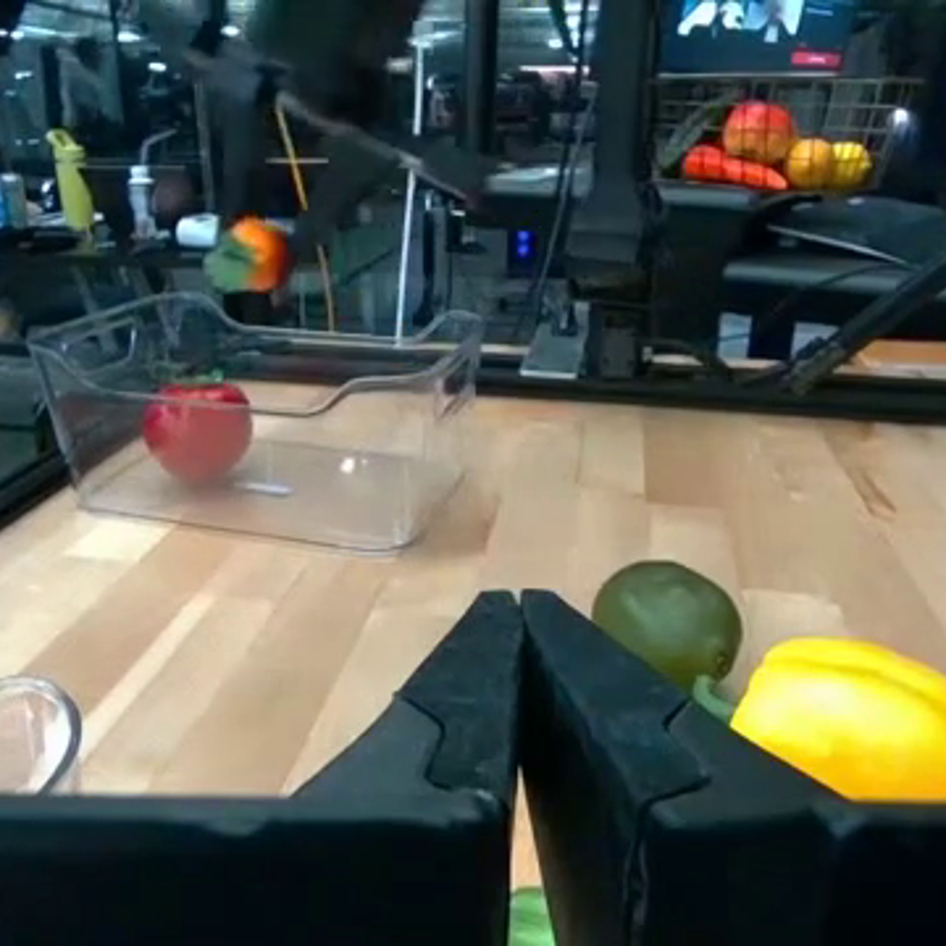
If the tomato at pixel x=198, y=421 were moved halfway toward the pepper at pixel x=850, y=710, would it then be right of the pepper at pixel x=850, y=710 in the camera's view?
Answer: no
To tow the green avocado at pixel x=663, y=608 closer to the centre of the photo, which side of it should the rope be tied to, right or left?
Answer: left
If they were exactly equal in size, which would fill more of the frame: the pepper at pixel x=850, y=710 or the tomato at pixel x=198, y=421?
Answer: the pepper
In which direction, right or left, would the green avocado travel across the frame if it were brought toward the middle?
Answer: left
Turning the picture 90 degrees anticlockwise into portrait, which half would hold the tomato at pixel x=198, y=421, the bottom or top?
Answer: bottom
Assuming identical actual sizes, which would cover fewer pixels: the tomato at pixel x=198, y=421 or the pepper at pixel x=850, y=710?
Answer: the tomato
